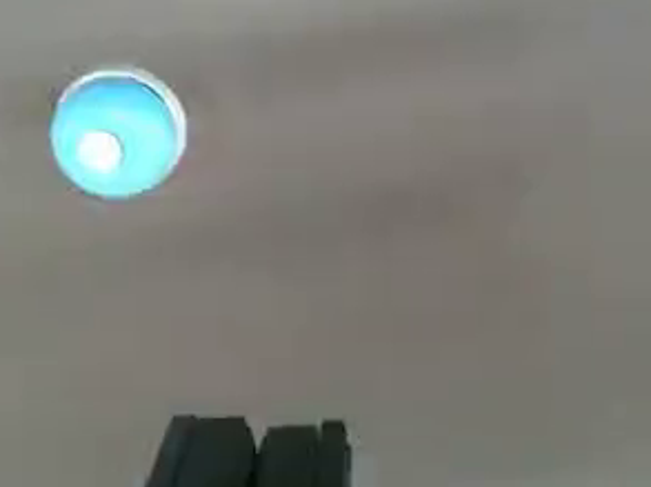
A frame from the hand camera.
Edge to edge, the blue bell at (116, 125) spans 6.3 cm.
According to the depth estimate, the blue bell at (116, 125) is 39.5 cm from the camera.
